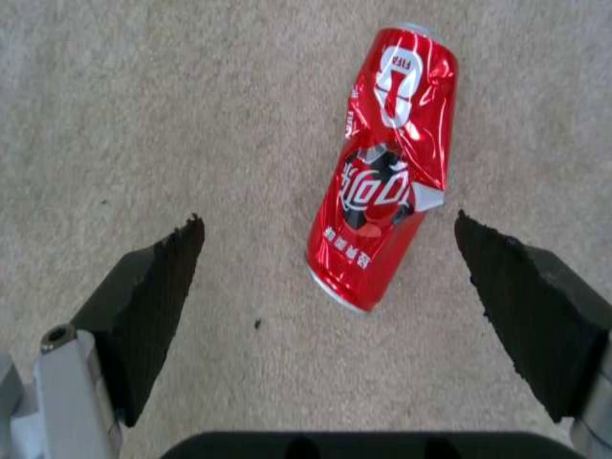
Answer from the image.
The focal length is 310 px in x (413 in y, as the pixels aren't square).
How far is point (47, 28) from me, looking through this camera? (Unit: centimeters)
about 28.8 cm
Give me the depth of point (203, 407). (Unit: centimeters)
about 23.1 cm
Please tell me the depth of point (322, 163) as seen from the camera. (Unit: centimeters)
about 23.0 cm
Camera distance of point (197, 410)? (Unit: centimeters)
about 23.2 cm
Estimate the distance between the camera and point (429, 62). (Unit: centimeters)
about 17.7 cm
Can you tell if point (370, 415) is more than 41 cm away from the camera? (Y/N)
N
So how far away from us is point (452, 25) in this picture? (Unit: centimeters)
about 21.9 cm
